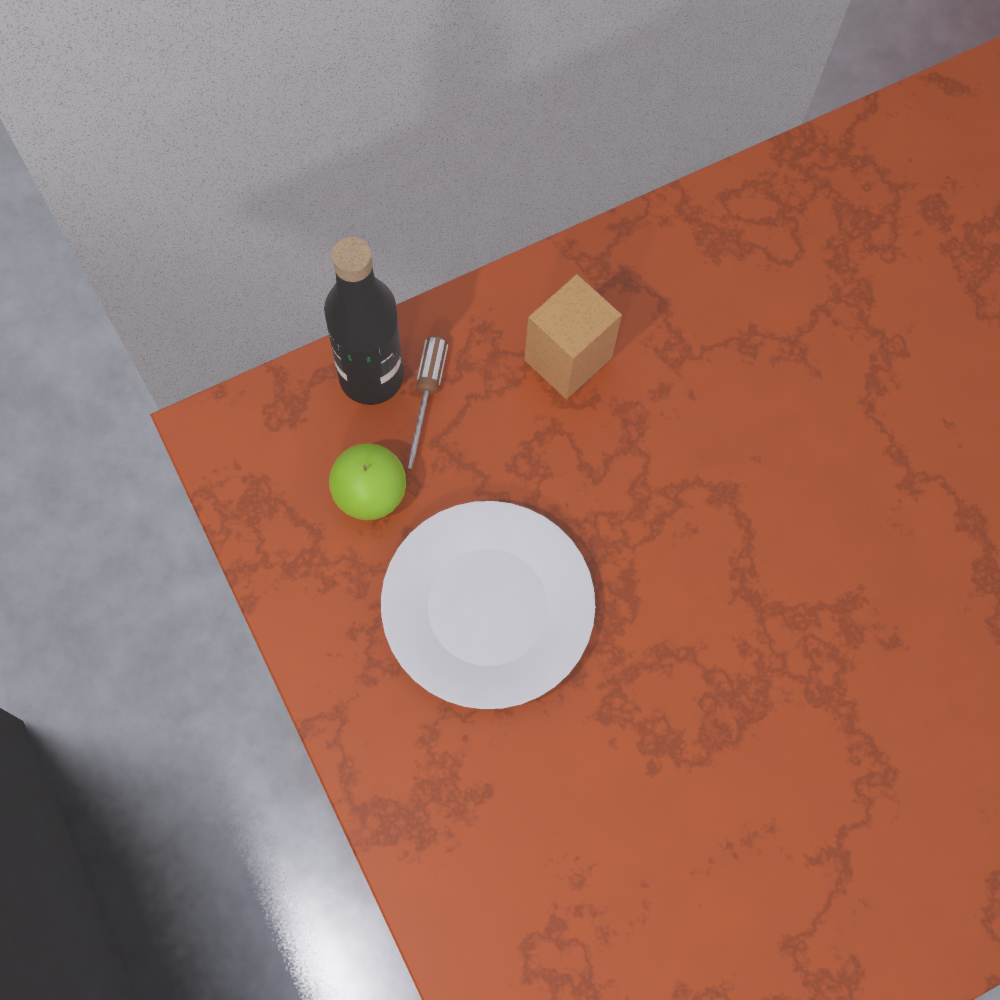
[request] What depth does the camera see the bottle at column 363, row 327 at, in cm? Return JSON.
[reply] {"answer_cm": 116}
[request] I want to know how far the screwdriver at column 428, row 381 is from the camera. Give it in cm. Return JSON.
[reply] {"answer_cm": 129}
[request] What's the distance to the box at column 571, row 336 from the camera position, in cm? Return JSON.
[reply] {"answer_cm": 122}
